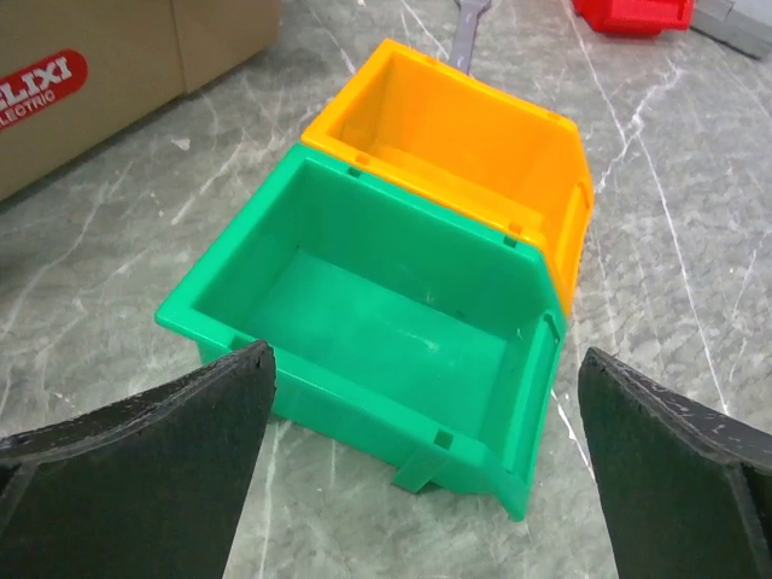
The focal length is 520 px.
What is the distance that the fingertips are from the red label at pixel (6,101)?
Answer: 0.258 m
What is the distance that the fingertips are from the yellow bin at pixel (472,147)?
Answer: 0.258 m
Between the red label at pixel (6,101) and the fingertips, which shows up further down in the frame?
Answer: the fingertips
